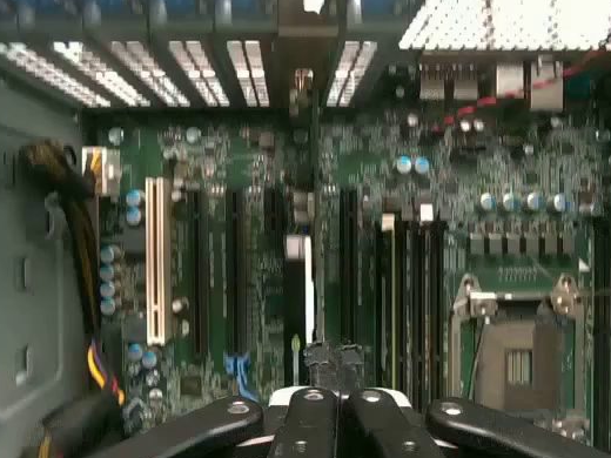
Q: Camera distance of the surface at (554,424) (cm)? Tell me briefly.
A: The surface at (554,424) has a depth from the camera of 25.5 centimetres.
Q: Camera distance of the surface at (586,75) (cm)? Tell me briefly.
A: The surface at (586,75) has a depth from the camera of 24.9 centimetres.
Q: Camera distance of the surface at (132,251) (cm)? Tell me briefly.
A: The surface at (132,251) has a depth from the camera of 24.8 centimetres.
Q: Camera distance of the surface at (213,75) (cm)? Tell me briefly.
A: The surface at (213,75) has a depth from the camera of 19.1 centimetres.
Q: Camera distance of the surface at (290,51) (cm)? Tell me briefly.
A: The surface at (290,51) has a depth from the camera of 16.5 centimetres.
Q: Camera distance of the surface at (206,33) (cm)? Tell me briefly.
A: The surface at (206,33) has a depth from the camera of 14.8 centimetres.
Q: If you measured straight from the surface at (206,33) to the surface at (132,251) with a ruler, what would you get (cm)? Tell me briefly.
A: The surface at (206,33) and the surface at (132,251) sit about 13.9 centimetres from each other.
